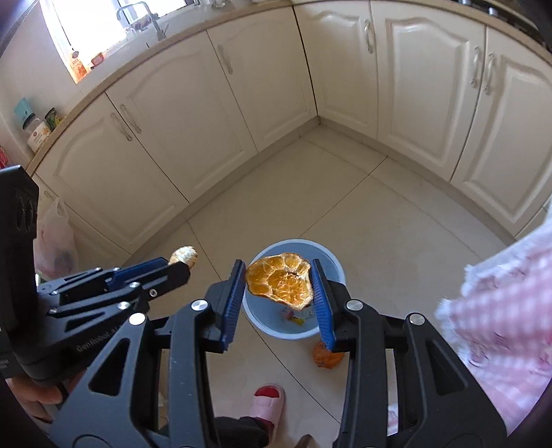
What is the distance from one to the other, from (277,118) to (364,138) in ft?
1.52

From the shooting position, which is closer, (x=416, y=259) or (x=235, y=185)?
(x=416, y=259)

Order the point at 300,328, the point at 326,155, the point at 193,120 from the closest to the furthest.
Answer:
the point at 300,328, the point at 193,120, the point at 326,155

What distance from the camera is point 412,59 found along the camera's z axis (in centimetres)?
46.4

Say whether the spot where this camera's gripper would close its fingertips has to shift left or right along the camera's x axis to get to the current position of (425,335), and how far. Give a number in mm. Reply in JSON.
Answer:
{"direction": "right", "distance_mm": 53}

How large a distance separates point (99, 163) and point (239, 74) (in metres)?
0.66

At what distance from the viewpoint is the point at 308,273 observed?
11.4cm

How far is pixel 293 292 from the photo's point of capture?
11.0 centimetres

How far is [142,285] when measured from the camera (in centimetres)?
11.3

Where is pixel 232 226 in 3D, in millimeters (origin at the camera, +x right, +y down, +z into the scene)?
(-198, 62, 936)

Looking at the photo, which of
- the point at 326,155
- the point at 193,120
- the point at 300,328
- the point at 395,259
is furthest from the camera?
the point at 326,155

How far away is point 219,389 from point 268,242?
614mm

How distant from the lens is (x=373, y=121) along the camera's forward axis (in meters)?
0.85

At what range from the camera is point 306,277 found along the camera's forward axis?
0.371 ft

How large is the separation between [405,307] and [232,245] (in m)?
0.71

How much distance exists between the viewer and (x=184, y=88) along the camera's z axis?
0.65 metres

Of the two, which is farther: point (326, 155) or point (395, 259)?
point (326, 155)

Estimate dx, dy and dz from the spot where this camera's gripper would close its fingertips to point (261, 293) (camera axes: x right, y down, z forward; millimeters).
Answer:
(-10, 8, -17)

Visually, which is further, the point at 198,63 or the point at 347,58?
the point at 347,58

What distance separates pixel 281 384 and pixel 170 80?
1.11 m

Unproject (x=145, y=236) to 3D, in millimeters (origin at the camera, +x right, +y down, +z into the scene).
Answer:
(-646, 116, 904)

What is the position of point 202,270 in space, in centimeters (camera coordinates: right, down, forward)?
(-31.5, 24.1, 84.4)

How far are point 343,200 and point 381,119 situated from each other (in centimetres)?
40.9

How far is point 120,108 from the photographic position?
53.5 centimetres

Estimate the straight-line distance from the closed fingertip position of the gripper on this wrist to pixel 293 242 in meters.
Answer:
0.41

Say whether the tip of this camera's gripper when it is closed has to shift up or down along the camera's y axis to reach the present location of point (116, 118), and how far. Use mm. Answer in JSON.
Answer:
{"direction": "up", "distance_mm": 375}

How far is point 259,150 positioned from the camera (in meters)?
1.05
